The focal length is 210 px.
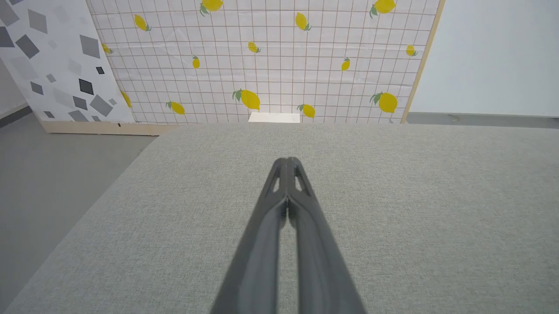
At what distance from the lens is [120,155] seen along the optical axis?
1.008 meters

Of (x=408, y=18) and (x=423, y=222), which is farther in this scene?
(x=408, y=18)

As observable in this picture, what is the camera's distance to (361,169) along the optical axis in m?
0.316

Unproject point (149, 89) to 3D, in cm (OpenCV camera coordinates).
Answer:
(-57.7, -26.7, 95.2)

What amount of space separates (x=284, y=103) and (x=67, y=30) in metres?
0.920

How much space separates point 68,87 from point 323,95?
1178 millimetres

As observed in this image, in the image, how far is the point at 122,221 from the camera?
257 mm

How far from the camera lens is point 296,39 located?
803 mm

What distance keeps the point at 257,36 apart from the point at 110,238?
780 mm

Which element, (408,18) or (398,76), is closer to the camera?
(408,18)

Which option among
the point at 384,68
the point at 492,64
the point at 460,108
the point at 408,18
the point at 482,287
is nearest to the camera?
the point at 482,287

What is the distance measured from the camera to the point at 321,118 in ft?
3.227

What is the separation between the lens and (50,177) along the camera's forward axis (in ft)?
2.968

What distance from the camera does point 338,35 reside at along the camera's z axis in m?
0.786

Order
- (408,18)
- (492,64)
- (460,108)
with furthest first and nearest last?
(460,108) → (492,64) → (408,18)

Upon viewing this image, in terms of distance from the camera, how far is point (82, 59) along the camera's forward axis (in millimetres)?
880

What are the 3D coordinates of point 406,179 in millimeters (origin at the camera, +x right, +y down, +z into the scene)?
(178, 42, 296)

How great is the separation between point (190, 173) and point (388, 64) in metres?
0.842

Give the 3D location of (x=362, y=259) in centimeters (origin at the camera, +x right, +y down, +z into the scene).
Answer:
(8.2, 10.9, 20.7)

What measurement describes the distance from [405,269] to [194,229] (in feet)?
0.726

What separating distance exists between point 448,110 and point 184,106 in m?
1.352

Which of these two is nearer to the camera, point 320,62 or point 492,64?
point 320,62

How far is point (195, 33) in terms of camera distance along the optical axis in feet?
2.643
